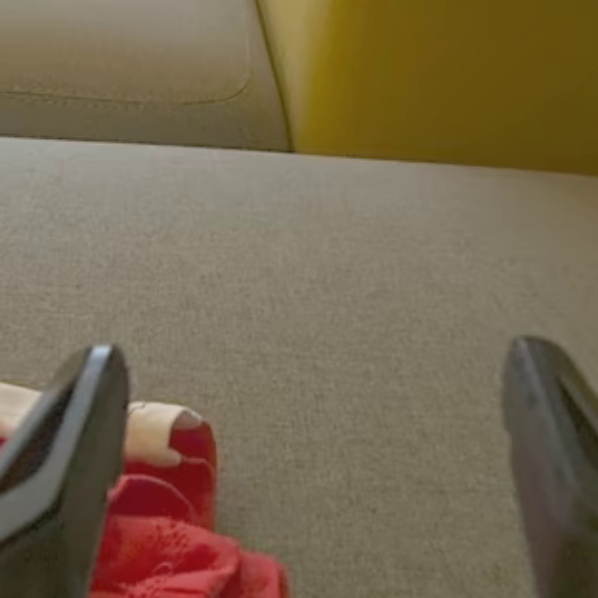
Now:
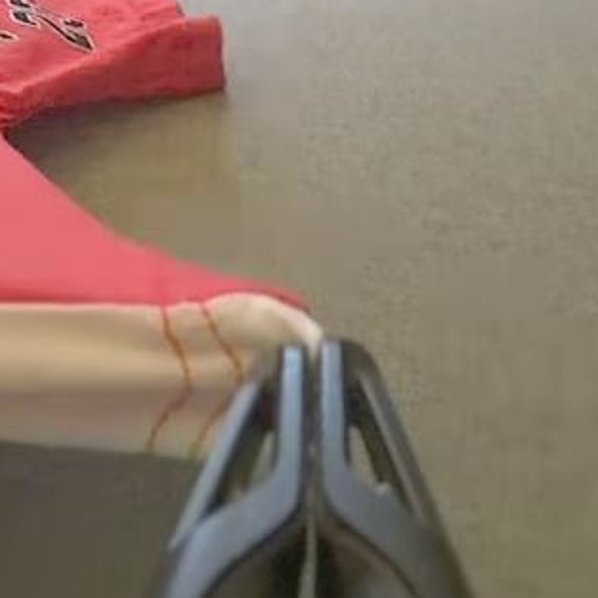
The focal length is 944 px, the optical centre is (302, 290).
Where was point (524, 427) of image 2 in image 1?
hidden
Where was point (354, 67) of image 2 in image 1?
[97, 234]
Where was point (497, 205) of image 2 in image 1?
[214, 361]
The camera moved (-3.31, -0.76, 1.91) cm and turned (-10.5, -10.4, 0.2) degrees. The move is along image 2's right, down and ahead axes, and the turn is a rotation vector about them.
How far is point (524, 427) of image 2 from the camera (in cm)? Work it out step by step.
Match in image 1: hidden, so can't triangulate
Depth ≈ 23.5 cm
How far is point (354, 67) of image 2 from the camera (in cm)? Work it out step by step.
Match in image 1: (97, 234)
Lens distortion: small
Corrected for the turn = (97, 234) rotated by (10.5, 10.4, -0.2) degrees = (268, 60)
Shift in x = 268 - 354 = -86 px
Pixels from centre = 268 - 302 = -34 px
Depth = (focal length · move right - pixels from centre · move ahead) / shift = (944 · (-3.31) - (-34) · 1.91) / (-86) = (-3124.64 - (-64.94)) / (-86) = -3059.7 / (-86) = 35.6 cm
